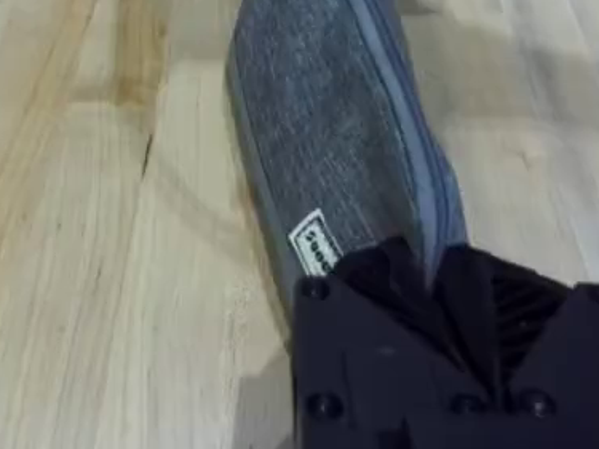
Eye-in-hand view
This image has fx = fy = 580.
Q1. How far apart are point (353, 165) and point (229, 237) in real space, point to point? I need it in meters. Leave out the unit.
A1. 0.087

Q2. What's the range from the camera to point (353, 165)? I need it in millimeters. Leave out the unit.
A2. 217

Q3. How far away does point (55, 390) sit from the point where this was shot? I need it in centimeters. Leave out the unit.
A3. 22.9

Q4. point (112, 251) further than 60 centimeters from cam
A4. Nope.

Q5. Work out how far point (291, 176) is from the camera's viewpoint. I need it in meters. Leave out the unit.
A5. 0.236

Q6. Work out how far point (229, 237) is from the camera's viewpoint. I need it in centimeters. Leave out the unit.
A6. 27.9

